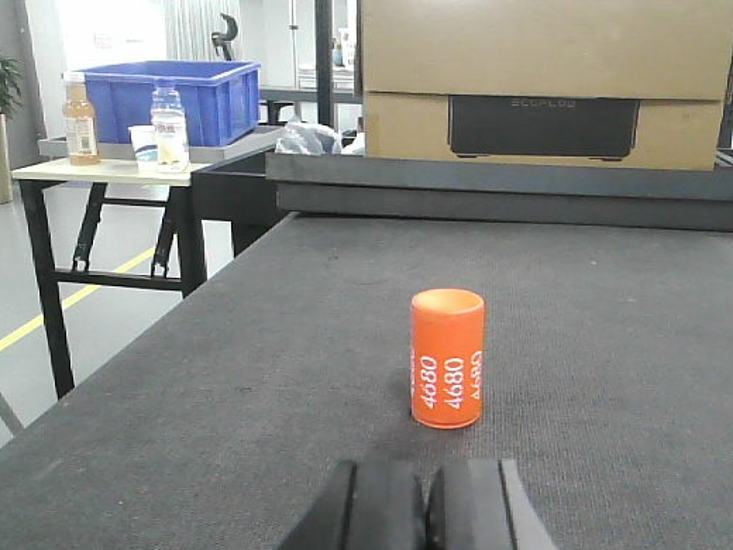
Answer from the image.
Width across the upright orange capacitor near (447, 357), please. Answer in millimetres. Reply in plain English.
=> Measured across, the upright orange capacitor near (447, 357) comes to 45 millimetres.
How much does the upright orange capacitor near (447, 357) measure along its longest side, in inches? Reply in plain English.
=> Physically, the upright orange capacitor near (447, 357) is about 3.5 inches in length.
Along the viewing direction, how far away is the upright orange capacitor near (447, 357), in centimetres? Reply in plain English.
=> The camera is separated from the upright orange capacitor near (447, 357) by 41.9 centimetres.
